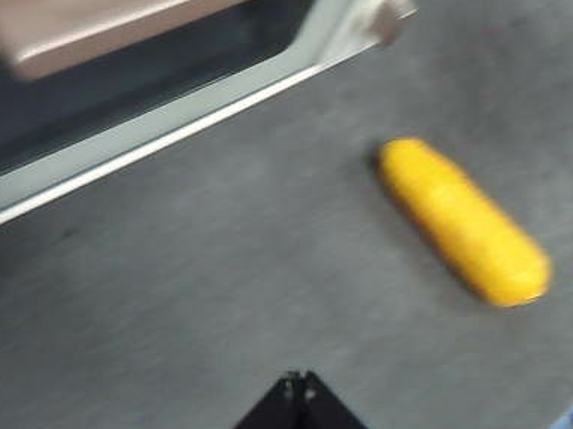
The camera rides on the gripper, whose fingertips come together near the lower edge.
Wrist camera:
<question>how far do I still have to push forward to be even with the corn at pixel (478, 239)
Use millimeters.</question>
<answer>301 millimeters</answer>
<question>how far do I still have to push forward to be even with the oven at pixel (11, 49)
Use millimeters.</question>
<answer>93 millimeters</answer>
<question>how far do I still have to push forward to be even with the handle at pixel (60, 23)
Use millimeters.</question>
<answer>104 millimeters</answer>
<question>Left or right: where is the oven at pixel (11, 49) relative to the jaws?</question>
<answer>left</answer>
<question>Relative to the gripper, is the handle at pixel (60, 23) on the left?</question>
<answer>yes</answer>
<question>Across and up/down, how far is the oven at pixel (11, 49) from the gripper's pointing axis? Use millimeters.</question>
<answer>81 millimeters to the left, 59 millimeters up</answer>
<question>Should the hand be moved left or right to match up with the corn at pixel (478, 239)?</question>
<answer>right</answer>
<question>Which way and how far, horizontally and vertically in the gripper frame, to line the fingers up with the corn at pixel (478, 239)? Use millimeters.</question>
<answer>112 millimeters to the right, 67 millimeters down</answer>
